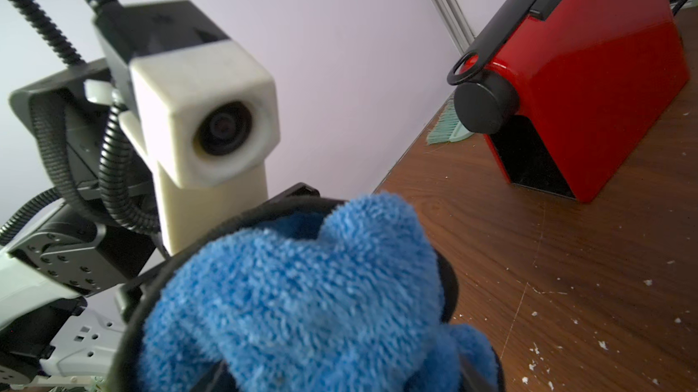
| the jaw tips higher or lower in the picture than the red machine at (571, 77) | Lower |
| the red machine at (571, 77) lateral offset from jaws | 23 cm right |
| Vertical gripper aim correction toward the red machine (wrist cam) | Up |
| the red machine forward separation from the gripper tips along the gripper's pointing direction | 23 cm |
